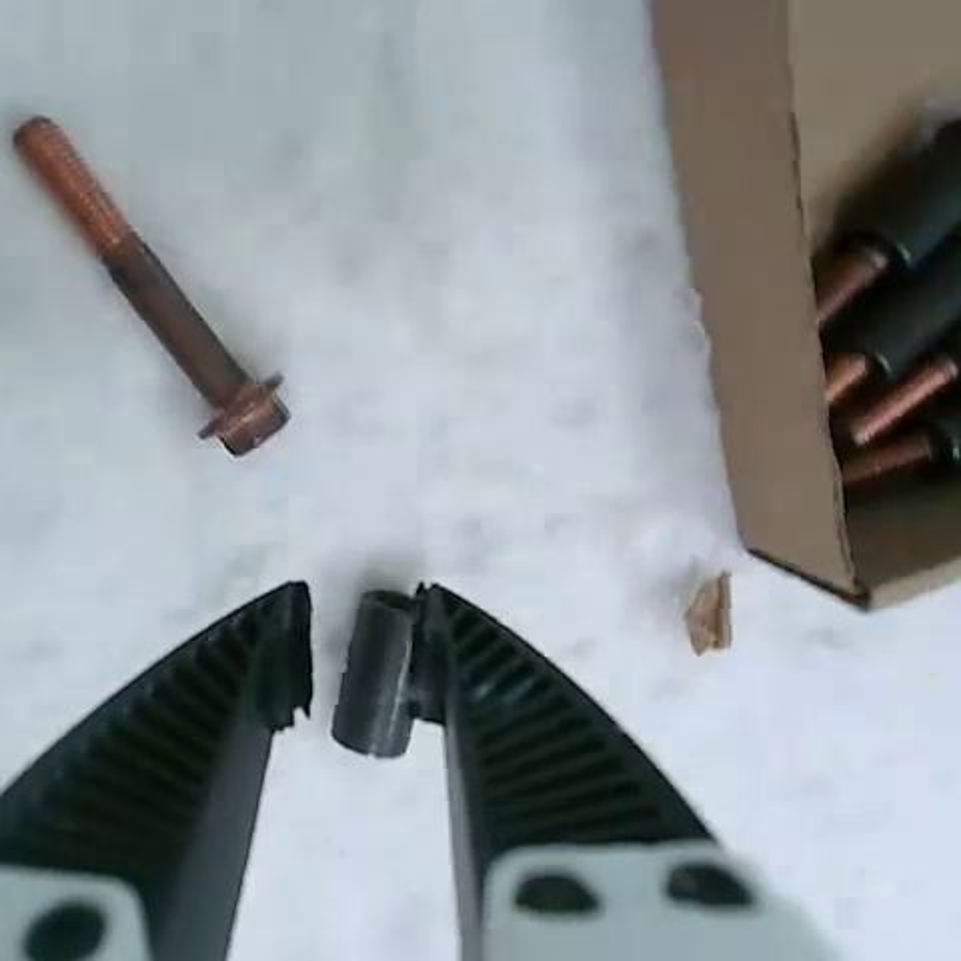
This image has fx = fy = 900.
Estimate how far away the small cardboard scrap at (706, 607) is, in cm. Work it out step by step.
Physical size: about 1.9 cm
Edges: (706, 582), (708, 652)
Size in the image = sqrt((708 - 706)^2 + (652 - 582)^2) = 70 px
Distance = focal length * physical size / size in the image = 900 * 1.9 / 70 = 24.4 cm
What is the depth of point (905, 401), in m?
0.214
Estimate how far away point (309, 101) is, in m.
0.188
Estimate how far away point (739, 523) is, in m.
0.226
